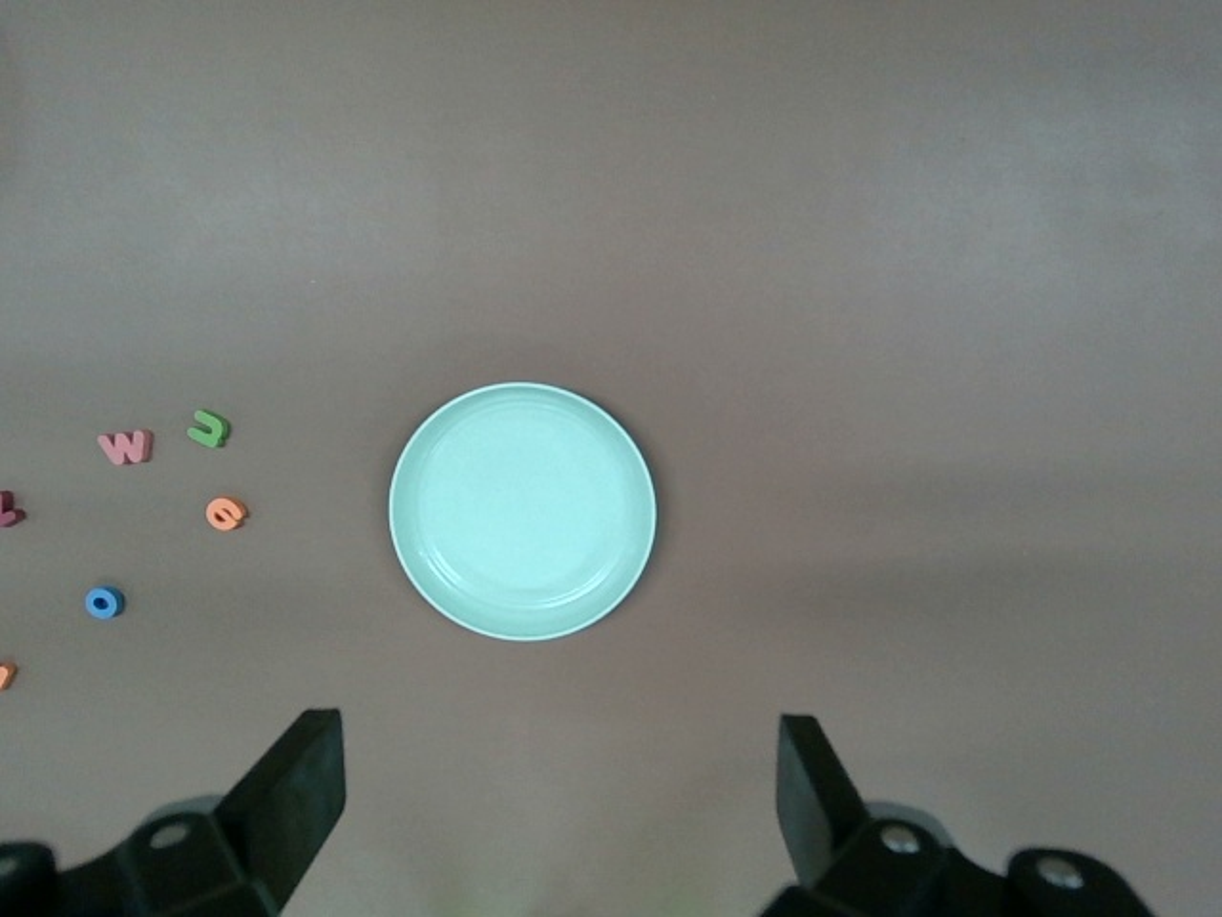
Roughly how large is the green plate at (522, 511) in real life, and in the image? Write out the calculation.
Real span: about 20.0 cm
Edges: (388, 511), (657, 511)
Span in the image = 657 - 388 = 269 px
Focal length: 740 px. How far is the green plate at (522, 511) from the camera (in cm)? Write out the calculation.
Distance from the camera = focal length * real span / span in the image = 740 * 20.0 / 269 = 55.0 cm
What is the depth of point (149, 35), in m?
0.509
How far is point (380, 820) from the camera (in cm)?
62.9
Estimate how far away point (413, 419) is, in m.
0.561
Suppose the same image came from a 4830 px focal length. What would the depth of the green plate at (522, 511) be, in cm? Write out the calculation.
Distance from the camera = focal length * real span / span in the image = 4830 * 20.0 / 269 = 359.1 cm
